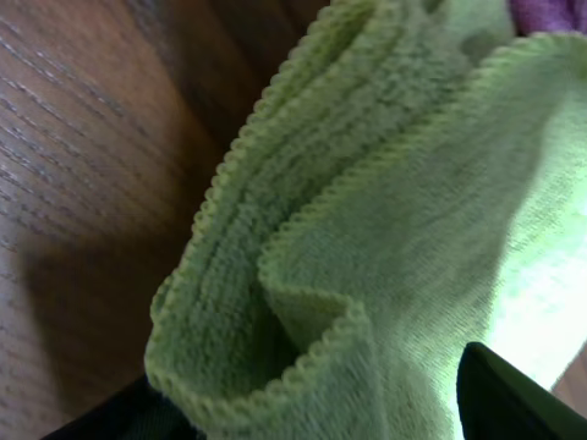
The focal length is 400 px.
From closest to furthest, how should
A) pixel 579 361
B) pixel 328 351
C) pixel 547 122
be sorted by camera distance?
1. pixel 328 351
2. pixel 547 122
3. pixel 579 361

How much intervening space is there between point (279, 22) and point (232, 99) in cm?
2.1

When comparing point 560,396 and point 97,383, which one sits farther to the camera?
point 560,396

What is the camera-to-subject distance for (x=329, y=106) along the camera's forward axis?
0.069 meters

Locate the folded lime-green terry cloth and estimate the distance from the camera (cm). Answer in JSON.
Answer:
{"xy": [428, 220], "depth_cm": 8.9}

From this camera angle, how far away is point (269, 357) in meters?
0.084

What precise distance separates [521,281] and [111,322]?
11.3cm

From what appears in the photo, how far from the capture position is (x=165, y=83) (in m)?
0.086

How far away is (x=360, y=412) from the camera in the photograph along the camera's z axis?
7.1 centimetres

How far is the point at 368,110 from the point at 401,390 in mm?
76

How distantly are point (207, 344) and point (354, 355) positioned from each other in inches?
1.07

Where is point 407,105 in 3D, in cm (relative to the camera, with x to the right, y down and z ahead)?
(2.1, -2.1, 7.1)

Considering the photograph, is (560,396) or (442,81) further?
(560,396)

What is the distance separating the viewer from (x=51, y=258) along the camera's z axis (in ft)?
0.277

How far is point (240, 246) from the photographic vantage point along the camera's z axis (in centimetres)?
7.7

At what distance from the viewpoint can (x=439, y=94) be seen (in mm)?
71

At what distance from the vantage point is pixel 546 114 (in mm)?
83

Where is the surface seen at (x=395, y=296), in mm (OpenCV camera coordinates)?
(26, 19, 97)
